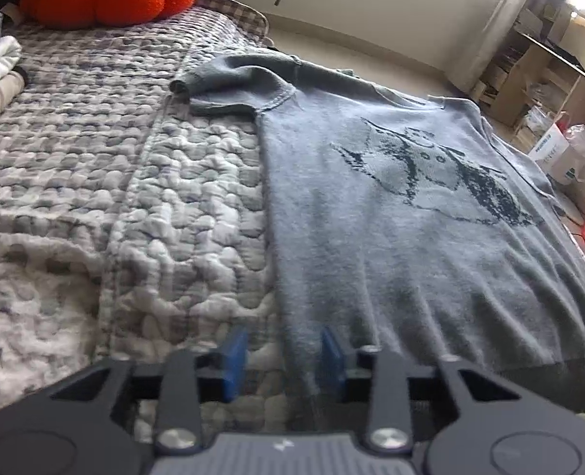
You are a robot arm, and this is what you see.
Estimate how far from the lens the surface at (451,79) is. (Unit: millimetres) The depth is 2350 mm.
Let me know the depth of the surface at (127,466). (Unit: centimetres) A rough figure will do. Somewhere near 5 cm.
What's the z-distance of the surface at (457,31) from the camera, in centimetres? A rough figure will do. Around 217 cm.
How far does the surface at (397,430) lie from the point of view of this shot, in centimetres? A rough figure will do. Depth: 6 cm.
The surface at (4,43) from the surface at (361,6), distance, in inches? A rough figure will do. Close to 95 in.
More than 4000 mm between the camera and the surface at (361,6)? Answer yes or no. no
